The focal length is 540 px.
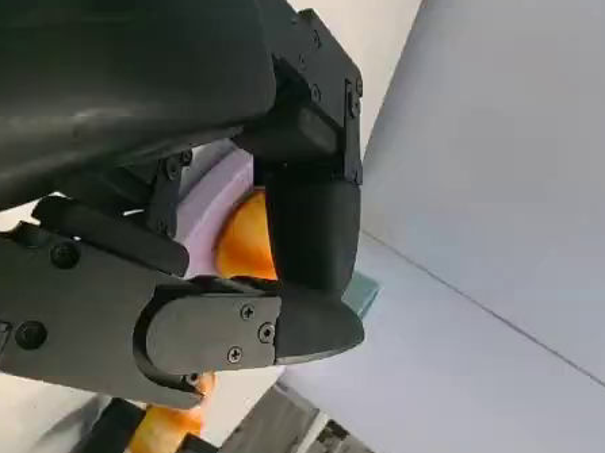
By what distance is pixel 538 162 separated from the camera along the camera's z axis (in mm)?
577

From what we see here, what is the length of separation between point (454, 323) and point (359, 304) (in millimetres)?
174

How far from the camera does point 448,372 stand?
76.3 centimetres

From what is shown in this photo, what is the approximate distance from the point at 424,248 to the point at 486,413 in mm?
257

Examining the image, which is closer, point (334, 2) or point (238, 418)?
point (334, 2)

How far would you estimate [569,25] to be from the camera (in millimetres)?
509

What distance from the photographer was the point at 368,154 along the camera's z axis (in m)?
0.707

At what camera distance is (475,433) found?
77.4 cm

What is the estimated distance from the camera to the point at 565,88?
1.745 feet

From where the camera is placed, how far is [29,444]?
32.1 centimetres

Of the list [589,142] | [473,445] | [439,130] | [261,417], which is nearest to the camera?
[589,142]

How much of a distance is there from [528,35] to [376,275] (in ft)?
1.231

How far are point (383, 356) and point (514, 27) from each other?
0.506 m

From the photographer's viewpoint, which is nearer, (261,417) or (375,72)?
(375,72)

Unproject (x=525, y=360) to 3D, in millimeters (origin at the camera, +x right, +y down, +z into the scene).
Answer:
(283, 171, 678)

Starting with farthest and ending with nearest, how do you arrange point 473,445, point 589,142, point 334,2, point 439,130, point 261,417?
point 261,417, point 473,445, point 439,130, point 589,142, point 334,2

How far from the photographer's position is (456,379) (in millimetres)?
758

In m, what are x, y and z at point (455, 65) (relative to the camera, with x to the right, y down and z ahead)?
(0.165, -0.174, 0.588)

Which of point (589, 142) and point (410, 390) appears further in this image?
point (410, 390)

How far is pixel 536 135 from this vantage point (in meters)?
0.566

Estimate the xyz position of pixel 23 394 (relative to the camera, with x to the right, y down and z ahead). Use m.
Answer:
(-0.157, 0.095, 0.289)

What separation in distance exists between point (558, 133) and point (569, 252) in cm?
13.5

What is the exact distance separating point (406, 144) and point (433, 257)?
15.6 centimetres
